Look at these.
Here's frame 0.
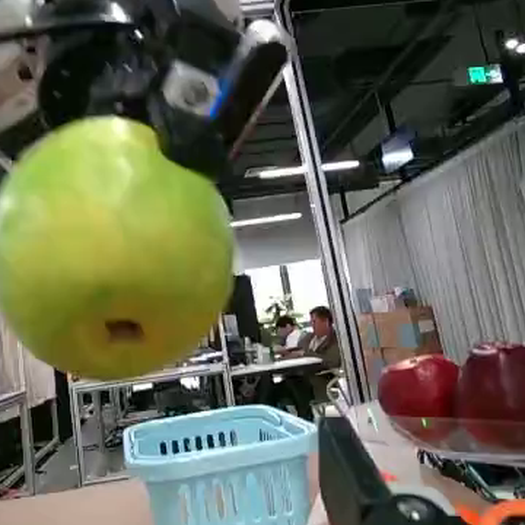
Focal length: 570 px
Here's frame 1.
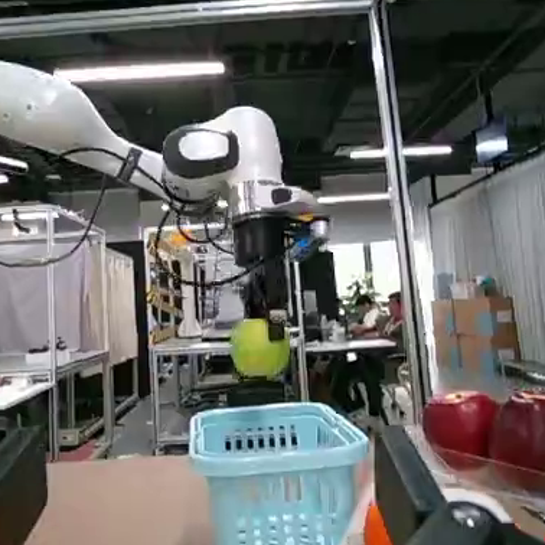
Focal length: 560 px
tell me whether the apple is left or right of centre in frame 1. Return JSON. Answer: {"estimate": "right"}
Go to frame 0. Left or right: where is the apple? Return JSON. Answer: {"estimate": "left"}
